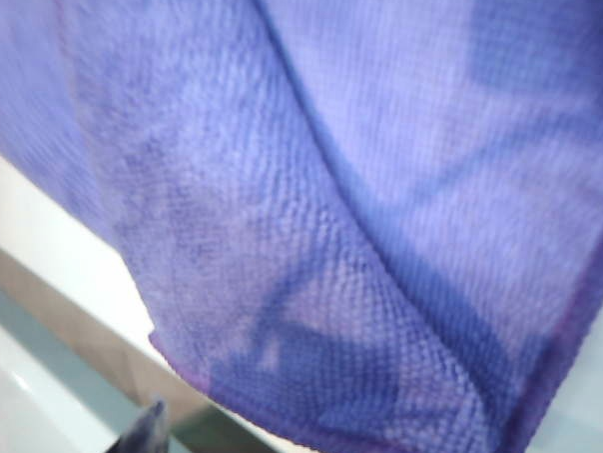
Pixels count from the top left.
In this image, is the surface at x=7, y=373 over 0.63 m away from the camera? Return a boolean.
False

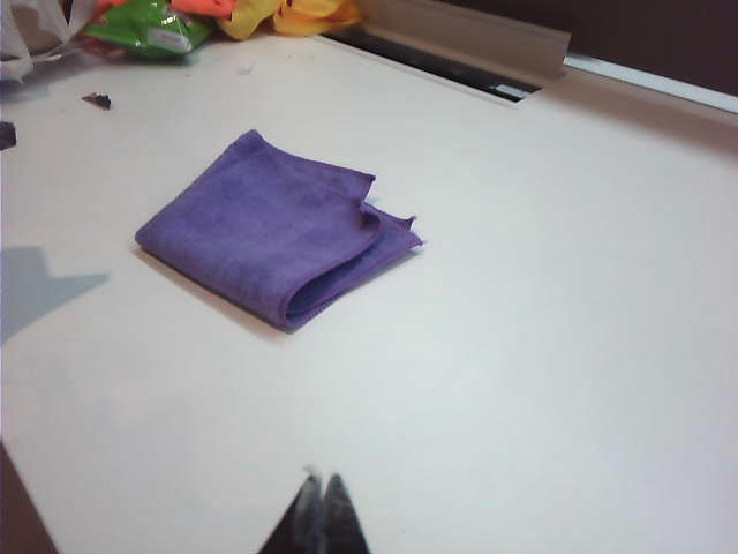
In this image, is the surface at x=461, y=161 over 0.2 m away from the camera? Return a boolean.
True

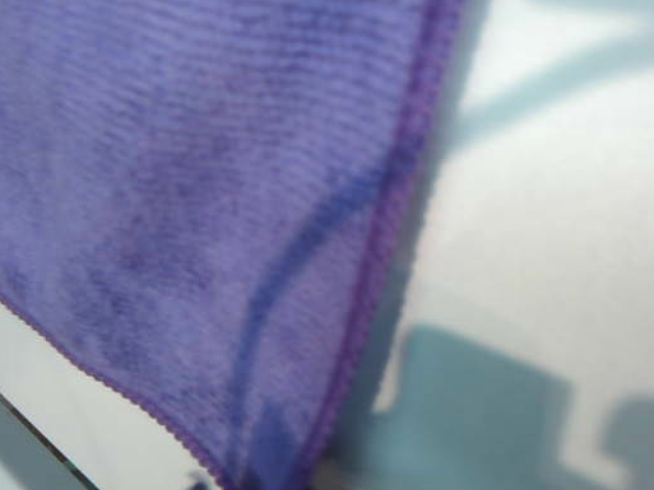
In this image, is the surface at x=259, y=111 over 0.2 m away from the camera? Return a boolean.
False

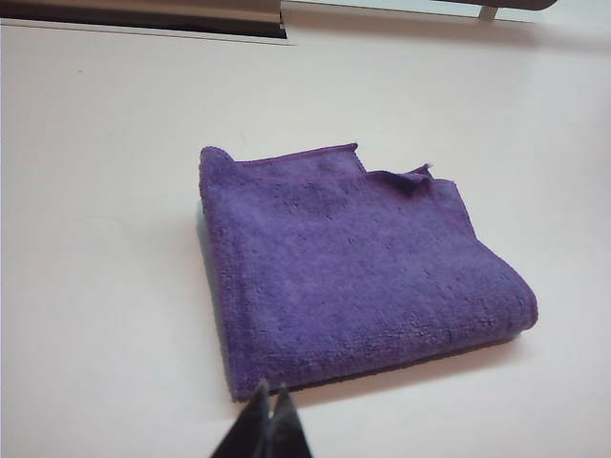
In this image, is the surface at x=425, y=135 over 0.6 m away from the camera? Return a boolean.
False

